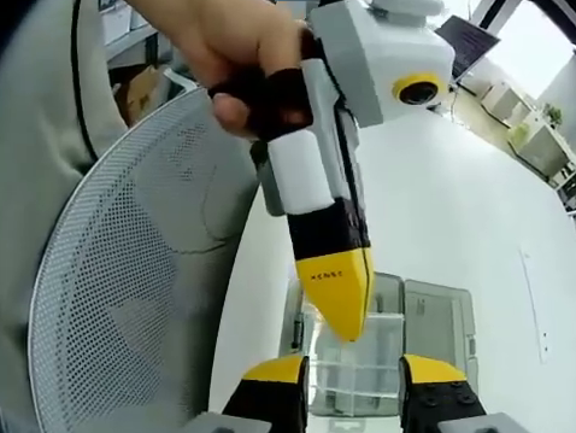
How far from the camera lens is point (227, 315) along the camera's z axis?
0.872ft

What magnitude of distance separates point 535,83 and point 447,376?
17.757ft

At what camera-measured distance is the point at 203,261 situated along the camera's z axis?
0.988 feet

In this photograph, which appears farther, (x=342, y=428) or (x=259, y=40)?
(x=342, y=428)

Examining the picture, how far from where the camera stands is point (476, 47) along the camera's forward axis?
51.0 cm

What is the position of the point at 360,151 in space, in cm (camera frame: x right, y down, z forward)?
(13.6, -12.8, 46.6)

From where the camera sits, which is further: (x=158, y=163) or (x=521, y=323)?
(x=521, y=323)

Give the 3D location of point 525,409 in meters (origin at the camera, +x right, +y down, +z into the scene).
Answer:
(0.392, 0.335, 0.188)

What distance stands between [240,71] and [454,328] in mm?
363

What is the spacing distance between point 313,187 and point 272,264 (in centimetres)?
22.8

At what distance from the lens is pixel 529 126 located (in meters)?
2.26

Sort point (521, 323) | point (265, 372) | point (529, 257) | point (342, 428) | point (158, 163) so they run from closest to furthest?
point (265, 372) → point (342, 428) → point (158, 163) → point (521, 323) → point (529, 257)

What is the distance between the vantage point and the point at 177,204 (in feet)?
0.86

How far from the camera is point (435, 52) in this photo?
8.5 cm

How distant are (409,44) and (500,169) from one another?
0.81 meters

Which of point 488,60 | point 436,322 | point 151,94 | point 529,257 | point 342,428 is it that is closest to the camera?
point 342,428

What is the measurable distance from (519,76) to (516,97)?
1.599 ft

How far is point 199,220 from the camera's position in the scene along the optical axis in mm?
296

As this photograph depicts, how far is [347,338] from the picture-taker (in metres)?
0.11

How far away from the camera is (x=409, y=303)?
267 millimetres

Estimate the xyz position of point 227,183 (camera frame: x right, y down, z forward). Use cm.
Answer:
(-8.2, -4.4, 33.2)

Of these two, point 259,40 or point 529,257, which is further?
point 529,257

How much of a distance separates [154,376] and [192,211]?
0.611 feet
